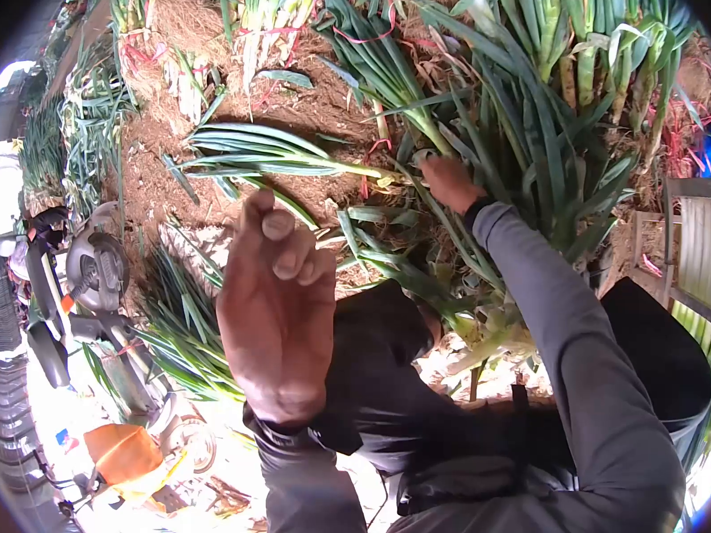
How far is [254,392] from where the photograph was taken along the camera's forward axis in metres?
0.166

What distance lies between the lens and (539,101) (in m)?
0.357

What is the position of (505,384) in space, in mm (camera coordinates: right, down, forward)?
(423, 332, 638)

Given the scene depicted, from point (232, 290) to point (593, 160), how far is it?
0.719m

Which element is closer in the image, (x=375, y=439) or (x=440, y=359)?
(x=375, y=439)

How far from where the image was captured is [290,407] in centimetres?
18.1

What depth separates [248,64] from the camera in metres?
0.556

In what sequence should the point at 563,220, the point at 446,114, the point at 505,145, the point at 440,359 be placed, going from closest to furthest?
the point at 563,220 < the point at 505,145 < the point at 446,114 < the point at 440,359

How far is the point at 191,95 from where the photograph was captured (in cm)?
63.4

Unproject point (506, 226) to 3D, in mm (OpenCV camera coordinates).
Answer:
(206, -56, 333)

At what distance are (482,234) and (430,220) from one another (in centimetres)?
21.3

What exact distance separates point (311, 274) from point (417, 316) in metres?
0.399

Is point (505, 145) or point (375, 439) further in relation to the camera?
point (505, 145)

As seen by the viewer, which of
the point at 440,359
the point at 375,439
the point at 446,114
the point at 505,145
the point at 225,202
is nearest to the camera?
the point at 375,439

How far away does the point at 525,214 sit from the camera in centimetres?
43.1

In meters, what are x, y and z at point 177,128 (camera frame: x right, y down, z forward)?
(-0.618, -0.479, 0.710)

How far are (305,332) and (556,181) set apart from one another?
48.6 cm

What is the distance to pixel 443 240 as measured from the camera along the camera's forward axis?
22.02 inches

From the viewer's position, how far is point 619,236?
1.529ft

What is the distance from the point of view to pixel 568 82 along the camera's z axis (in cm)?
34.2

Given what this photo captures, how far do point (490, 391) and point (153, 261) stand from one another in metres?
1.326

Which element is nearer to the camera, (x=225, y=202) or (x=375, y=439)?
(x=375, y=439)

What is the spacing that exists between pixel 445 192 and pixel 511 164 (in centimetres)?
18.1
